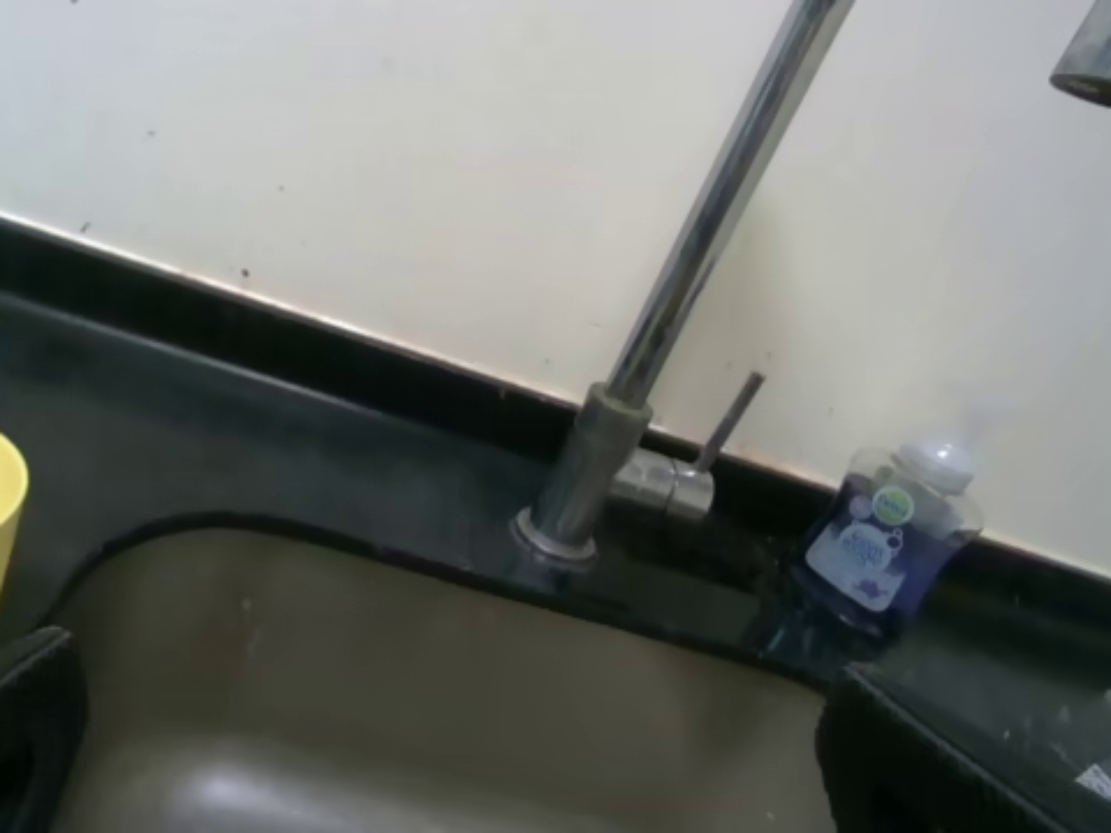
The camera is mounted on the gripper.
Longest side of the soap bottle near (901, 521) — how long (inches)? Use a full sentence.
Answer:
Lengthwise, the soap bottle near (901, 521) comes in at around 4.8 inches.
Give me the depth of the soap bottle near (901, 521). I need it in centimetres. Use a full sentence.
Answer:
The soap bottle near (901, 521) is at a depth of 43.7 centimetres.
